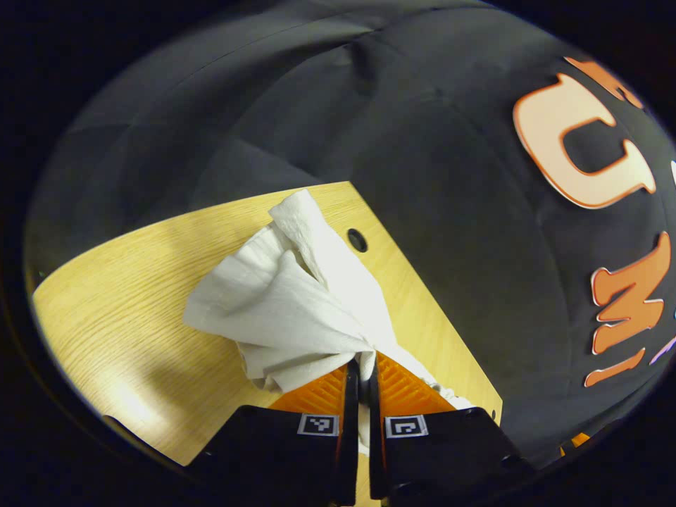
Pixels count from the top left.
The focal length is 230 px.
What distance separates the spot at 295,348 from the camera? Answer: Estimated at 11.6 cm.
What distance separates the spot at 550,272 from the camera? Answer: Estimated at 33.0 cm.
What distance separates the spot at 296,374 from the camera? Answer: Estimated at 10.1 cm.
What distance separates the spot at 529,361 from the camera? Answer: Estimated at 43.4 cm.
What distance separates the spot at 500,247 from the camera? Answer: Estimated at 39.4 cm.
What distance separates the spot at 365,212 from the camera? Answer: Estimated at 54.5 cm.
